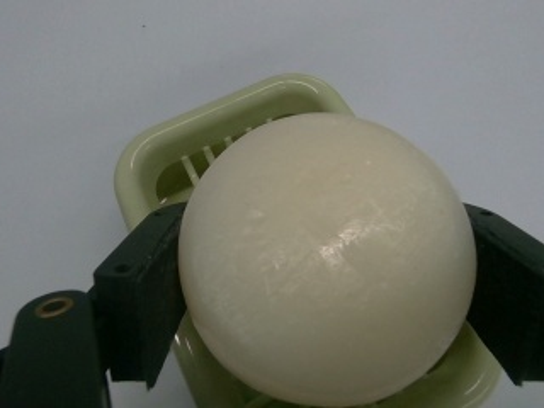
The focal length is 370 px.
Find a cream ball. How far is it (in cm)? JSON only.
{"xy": [327, 257], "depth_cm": 6.7}
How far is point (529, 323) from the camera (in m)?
0.069
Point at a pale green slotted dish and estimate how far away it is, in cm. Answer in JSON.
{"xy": [167, 157], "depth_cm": 13.3}
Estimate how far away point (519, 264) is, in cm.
7.1
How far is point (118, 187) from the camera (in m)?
0.124
